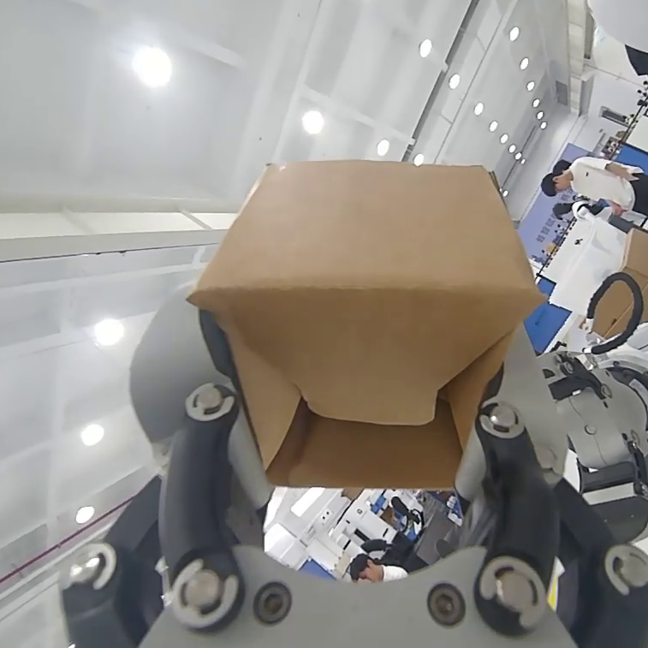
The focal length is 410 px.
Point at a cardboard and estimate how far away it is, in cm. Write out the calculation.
Pixel: (367, 294)
Edge pixels: (220, 324), (520, 324)
Apparent size = 520 - 220 = 300 px
Actual size ≈ 7.3 cm
Distance = focal length × actual size / apparent size = 410 × 7.3 / 300 = 10.0 cm
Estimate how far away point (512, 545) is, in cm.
6.9
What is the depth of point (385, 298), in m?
0.092
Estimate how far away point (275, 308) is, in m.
0.097
